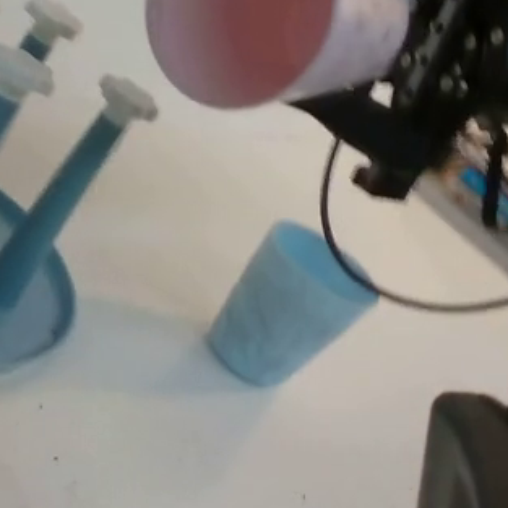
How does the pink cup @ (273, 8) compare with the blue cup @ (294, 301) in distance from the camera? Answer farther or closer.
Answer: closer
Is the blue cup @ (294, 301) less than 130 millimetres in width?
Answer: Yes.
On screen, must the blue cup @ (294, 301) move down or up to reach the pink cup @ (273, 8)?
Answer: up
